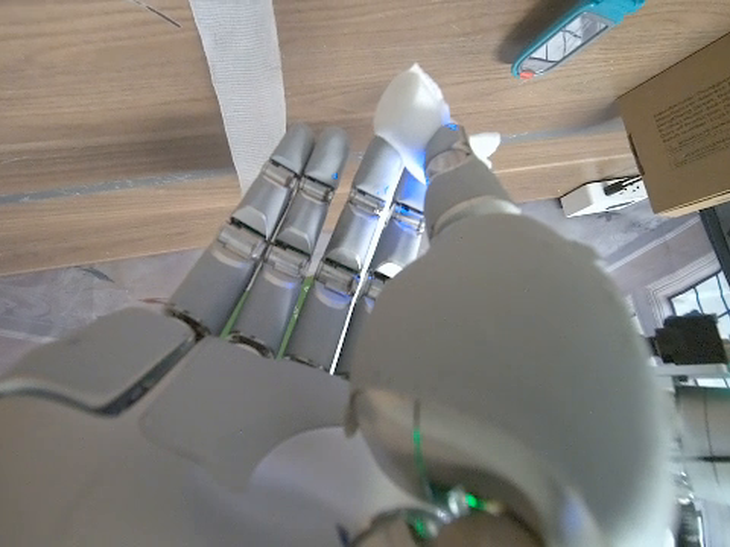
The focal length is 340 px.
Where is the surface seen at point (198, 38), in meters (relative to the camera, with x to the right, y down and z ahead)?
(-0.118, -0.153, 0.230)

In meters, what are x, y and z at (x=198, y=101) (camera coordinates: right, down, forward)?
(-0.145, -0.138, 0.281)

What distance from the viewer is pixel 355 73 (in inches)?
11.89

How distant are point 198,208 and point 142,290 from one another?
0.758ft

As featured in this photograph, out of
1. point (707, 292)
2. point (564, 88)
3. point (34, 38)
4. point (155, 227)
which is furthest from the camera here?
point (707, 292)

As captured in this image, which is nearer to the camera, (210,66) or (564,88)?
(210,66)

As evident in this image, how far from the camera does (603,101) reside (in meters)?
0.459

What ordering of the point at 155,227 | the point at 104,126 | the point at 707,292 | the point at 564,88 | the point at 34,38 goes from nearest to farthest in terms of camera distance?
1. the point at 34,38
2. the point at 104,126
3. the point at 564,88
4. the point at 155,227
5. the point at 707,292

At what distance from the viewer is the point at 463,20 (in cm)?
28.3

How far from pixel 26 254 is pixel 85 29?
44.7cm

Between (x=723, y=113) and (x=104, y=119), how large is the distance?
0.596 meters

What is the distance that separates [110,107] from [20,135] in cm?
8.7

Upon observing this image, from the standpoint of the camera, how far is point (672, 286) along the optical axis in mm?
846

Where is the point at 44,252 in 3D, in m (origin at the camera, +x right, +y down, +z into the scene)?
(-0.503, -0.030, 0.472)

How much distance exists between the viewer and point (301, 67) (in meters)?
0.280

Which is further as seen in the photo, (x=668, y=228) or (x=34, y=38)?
(x=668, y=228)

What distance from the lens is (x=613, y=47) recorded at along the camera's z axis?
0.367m

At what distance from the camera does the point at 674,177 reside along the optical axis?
1.387ft

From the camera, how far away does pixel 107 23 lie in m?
0.202

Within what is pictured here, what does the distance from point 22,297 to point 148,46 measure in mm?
568

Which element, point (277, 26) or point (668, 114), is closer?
point (277, 26)

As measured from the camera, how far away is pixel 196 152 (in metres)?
0.344

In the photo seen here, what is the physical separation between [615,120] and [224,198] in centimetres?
54.9
